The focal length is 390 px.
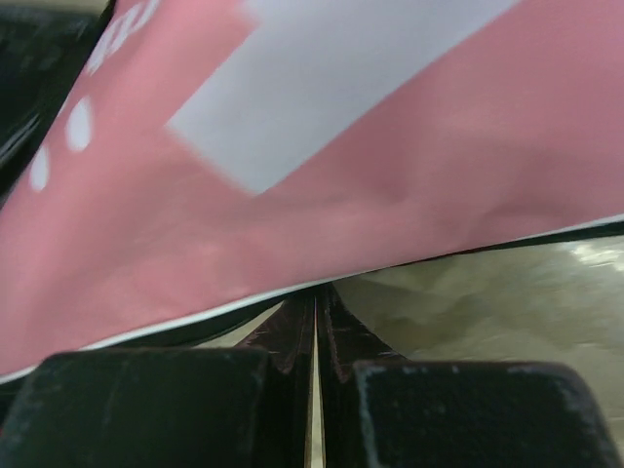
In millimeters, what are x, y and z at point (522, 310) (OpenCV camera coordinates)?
(67, 23, 125)

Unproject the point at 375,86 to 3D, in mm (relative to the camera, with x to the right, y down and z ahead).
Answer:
(18, -50, 124)

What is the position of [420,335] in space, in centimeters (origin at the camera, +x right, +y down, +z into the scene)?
(3.8, 3.6, 14.3)

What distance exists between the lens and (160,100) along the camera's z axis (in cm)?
14.2

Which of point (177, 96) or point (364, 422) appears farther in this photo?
point (177, 96)

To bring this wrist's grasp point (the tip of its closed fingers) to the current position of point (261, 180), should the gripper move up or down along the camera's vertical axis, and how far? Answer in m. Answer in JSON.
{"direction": "up", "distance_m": 0.040}

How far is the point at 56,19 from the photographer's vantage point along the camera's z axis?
0.13 meters

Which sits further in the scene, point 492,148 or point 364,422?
point 492,148

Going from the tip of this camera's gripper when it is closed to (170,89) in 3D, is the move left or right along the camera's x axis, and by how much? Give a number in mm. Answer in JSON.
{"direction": "left", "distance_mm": 54}

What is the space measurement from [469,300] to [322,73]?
0.300 ft

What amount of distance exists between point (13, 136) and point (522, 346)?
19.0 cm

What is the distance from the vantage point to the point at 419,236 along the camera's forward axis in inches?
5.13

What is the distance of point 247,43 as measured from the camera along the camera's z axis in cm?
13.0

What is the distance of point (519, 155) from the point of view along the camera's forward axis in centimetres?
11.4

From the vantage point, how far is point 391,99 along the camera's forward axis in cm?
12.3

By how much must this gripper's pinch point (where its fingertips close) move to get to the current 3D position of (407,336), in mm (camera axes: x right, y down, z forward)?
(35, 19, -4)

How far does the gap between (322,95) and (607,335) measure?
119 millimetres

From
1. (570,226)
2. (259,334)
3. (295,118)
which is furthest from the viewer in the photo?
(295,118)

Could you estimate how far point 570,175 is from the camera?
109 millimetres

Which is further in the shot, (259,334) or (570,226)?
(570,226)

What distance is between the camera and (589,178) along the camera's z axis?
10.7 cm

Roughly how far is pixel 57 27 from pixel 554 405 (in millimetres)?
176

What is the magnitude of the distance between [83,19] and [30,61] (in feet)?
0.08

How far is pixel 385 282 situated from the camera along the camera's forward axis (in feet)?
0.47

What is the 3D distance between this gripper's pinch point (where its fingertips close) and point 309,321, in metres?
0.05

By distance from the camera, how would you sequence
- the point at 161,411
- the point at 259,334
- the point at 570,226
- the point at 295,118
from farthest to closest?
the point at 295,118 → the point at 570,226 → the point at 259,334 → the point at 161,411
